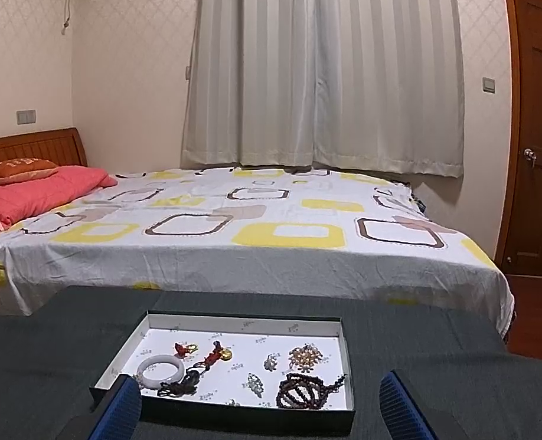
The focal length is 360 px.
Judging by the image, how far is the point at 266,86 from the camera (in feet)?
6.562

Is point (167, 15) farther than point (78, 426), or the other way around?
point (167, 15)

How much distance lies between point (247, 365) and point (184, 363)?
94 mm

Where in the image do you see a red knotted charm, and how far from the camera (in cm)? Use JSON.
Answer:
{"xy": [214, 353], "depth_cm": 50.1}

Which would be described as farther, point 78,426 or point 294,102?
point 294,102

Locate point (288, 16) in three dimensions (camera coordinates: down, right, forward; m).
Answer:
(-1.211, 0.107, 1.896)

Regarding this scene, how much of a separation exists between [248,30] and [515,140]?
174.5 cm

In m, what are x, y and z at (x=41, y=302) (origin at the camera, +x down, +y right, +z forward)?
(0.208, -0.656, 0.863)

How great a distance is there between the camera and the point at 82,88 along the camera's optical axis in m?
2.217

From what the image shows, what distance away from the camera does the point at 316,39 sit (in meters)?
1.910

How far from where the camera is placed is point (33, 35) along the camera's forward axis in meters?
1.747

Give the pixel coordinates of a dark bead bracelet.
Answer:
(302, 390)

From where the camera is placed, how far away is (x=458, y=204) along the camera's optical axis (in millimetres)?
2068

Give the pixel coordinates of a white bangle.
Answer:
(162, 368)

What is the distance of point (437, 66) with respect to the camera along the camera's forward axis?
1.831 meters

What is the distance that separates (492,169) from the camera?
1980 mm

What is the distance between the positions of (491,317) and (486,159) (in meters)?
1.651

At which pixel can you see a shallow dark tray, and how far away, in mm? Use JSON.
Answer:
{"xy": [250, 417], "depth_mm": 360}

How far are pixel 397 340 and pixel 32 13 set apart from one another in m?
2.603

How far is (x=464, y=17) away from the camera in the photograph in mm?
1766

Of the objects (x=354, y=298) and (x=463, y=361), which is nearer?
(x=463, y=361)
